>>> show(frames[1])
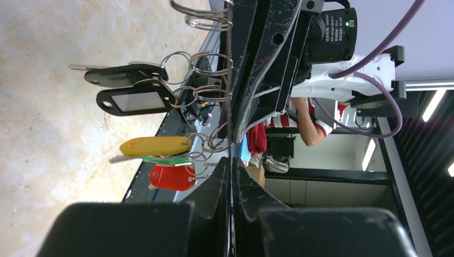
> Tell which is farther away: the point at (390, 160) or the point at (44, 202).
Of the two, the point at (390, 160) and the point at (44, 202), the farther is the point at (390, 160).
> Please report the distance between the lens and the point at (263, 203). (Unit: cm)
Measured from the camera, the point at (263, 203) is 7.7 cm away.
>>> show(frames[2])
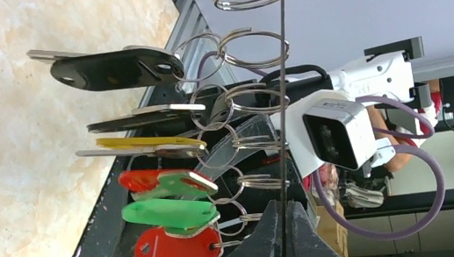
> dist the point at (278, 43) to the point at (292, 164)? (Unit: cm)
In the real scene, the point at (278, 43) and the point at (292, 164) are separated by 58.2 cm, point to point.
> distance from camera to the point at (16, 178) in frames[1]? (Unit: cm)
From where the picture was taken, the point at (16, 178) in frames[1] is about 19.3 cm away.
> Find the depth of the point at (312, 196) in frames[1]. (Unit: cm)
The depth at the point at (312, 196) in frames[1] is 414.0 cm.
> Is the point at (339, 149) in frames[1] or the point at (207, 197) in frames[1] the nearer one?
Weighing the point at (339, 149) in frames[1] against the point at (207, 197) in frames[1] for camera distance, the nearer is the point at (207, 197) in frames[1].
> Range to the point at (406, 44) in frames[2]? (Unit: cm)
The estimated depth of the point at (406, 44) in frames[2] from the camera is 46.3 cm.
